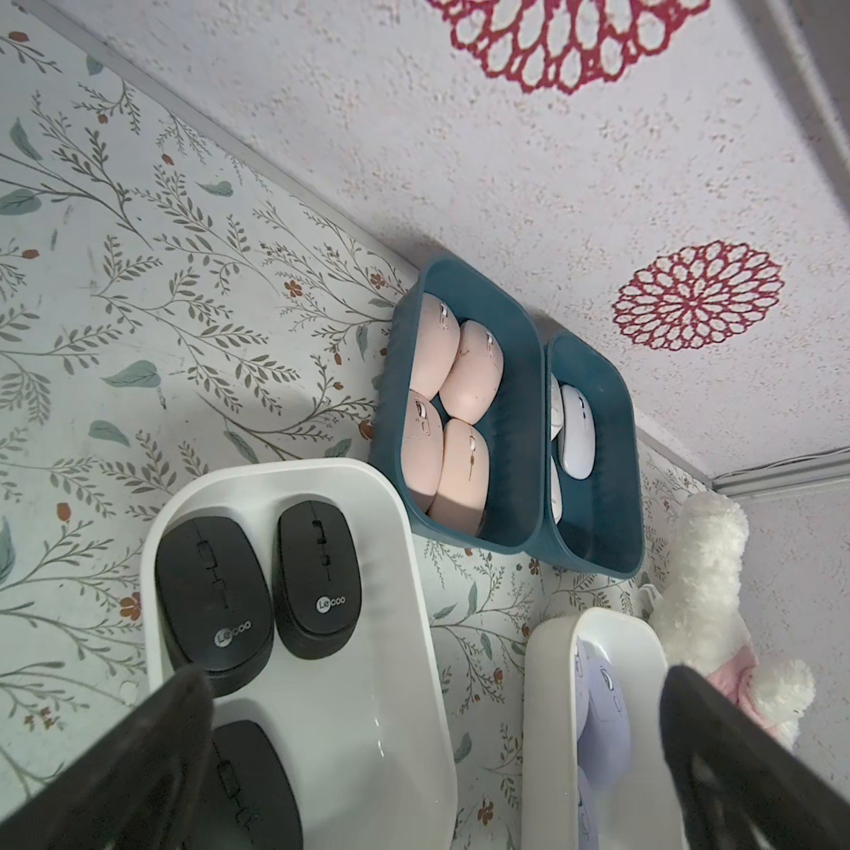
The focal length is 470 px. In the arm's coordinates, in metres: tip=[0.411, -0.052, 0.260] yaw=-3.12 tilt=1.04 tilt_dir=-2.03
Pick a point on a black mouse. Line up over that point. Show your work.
Black mouse: at (209, 574)
Where the gripper would land: (188, 655)
Gap right in the picture ≈ 0.005 m
Gap up in the picture ≈ 0.041 m
Picture right, in the arm's axes = (cos(yaw), sin(yaw)) = (cos(-3.12), sin(-3.12)) = (-1.000, -0.022)
Picture up, in the arm's axes = (-sin(yaw), cos(yaw)) = (0.022, -1.000)
Move = gap right × picture right + gap up × picture up = 0.005 × (-1.000, -0.022) + 0.041 × (0.022, -1.000) = (-0.004, -0.041) m
Target = tip + move = (0.411, -0.052) + (-0.004, -0.041) = (0.407, -0.093) m
Distance to move = √((-0.004)² + (-0.041)²) = 0.041 m
Lined up before moving (within 0.02 m)? 0.041 ≥ 0.02, so no
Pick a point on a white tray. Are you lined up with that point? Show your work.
White tray: at (350, 715)
Where the gripper would land: (188, 655)
Gap right in the picture ≈ 0.117 m
Gap up in the picture ≈ -0.040 m
Picture right, in the arm's axes = (cos(yaw), sin(yaw)) = (cos(-3.12), sin(-3.12)) = (-1.000, -0.022)
Picture up, in the arm's axes = (-sin(yaw), cos(yaw)) = (0.022, -1.000)
Move = gap right × picture right + gap up × picture up = 0.117 × (-1.000, -0.022) + (-0.040) × (0.022, -1.000) = (-0.118, 0.037) m
Target = tip + move = (0.411, -0.052) + (-0.118, 0.037) = (0.293, -0.015) m
Distance to move = √((-0.118)² + 0.037²) = 0.124 m
Lined up (within 0.02 m)? 0.124 ≥ 0.02, so no
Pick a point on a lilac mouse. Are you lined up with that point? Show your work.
Lilac mouse: at (605, 739)
Where the gripper would land: (188, 655)
Gap right in the picture ≈ 0.373 m
Gap up in the picture ≈ -0.077 m
Picture right, in the arm's axes = (cos(yaw), sin(yaw)) = (cos(-3.12), sin(-3.12)) = (-1.000, -0.022)
Picture up, in the arm's axes = (-sin(yaw), cos(yaw)) = (0.022, -1.000)
Move = gap right × picture right + gap up × picture up = 0.373 × (-1.000, -0.022) + (-0.077) × (0.022, -1.000) = (-0.375, 0.069) m
Target = tip + move = (0.411, -0.052) + (-0.375, 0.069) = (0.036, 0.017) m
Distance to move = √((-0.375)² + 0.069²) = 0.381 m
Lined up (within 0.02 m)? 0.381 ≥ 0.02, so no
